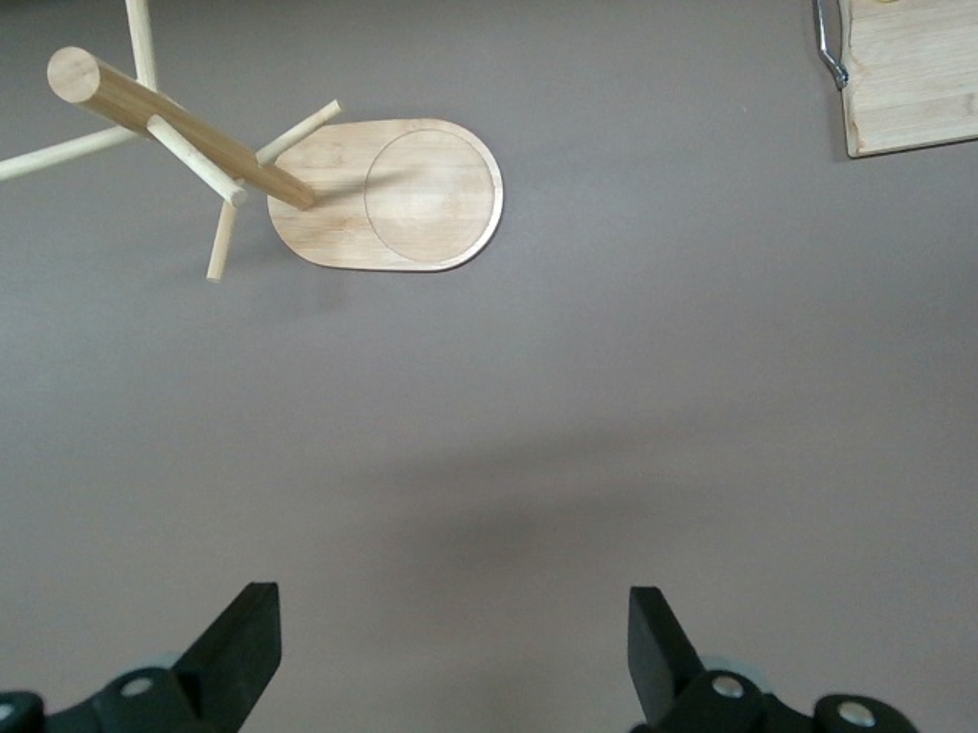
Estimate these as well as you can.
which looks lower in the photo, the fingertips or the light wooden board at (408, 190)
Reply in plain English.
The fingertips are lower in the photo.
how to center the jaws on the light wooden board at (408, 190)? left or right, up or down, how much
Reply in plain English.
Pointing the fingers straight at the light wooden board at (408, 190) calls for a shift of 68 mm left and 196 mm up.
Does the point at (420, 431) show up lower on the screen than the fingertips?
No.
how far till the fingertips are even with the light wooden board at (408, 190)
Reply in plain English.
Ignoring sideways offset, the light wooden board at (408, 190) is ahead of the fingertips along the tool axis by 395 mm.
